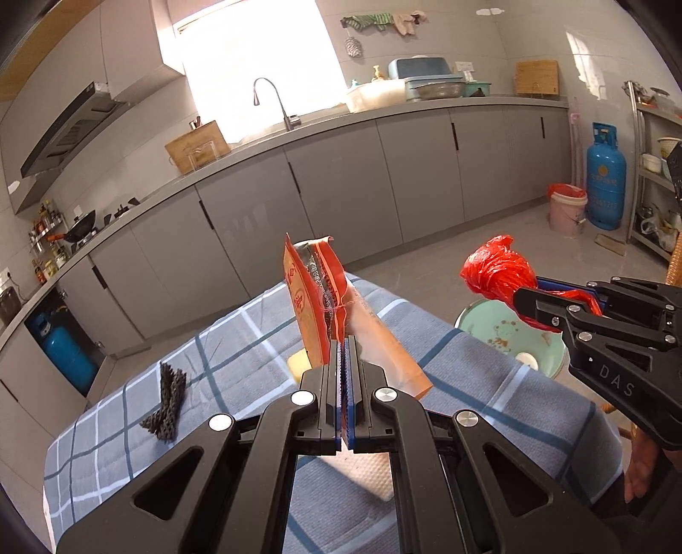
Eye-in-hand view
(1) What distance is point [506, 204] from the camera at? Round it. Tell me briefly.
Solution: The distance from the camera to point [506, 204] is 134 centimeters.
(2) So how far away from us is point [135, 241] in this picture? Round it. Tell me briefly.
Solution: In camera coordinates, point [135, 241] has a depth of 102 centimeters.
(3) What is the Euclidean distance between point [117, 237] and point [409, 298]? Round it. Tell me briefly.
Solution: The estimated distance from point [409, 298] to point [117, 237] is 147 centimeters.
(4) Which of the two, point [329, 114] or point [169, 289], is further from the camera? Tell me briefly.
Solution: Of point [329, 114] and point [169, 289], the one farther from the camera is point [329, 114].
